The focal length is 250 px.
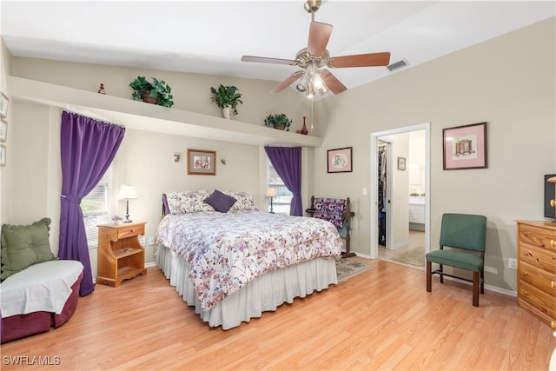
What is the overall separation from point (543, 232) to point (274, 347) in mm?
2632

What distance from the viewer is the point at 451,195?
3.35m

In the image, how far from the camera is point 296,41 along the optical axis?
312 centimetres

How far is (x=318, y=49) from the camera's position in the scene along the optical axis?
2.03 metres

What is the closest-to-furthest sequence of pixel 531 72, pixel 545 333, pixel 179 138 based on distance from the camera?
pixel 545 333
pixel 531 72
pixel 179 138

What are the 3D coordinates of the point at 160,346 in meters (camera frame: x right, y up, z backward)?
(-0.92, -1.26, -1.92)

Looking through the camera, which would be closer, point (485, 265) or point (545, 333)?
point (545, 333)

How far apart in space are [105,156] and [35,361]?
2.20 m

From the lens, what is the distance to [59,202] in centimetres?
279

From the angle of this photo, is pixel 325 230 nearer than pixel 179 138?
Yes

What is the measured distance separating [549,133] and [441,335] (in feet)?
8.01

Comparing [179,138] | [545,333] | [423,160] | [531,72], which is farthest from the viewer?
[423,160]

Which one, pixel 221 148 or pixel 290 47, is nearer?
pixel 290 47

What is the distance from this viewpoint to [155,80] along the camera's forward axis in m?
3.13

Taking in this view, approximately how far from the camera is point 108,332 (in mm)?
2092

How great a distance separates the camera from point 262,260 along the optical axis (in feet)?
7.68

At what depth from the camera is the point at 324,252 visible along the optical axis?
2945mm

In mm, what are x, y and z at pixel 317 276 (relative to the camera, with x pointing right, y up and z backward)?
(475, -1096, -2951)

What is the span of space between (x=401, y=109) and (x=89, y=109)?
4.22 m

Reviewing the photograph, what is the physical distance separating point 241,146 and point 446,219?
351 cm

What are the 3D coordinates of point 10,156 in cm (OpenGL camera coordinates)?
(-273, 29, -251)

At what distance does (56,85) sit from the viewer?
100 inches

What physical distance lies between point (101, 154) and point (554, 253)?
4852 mm
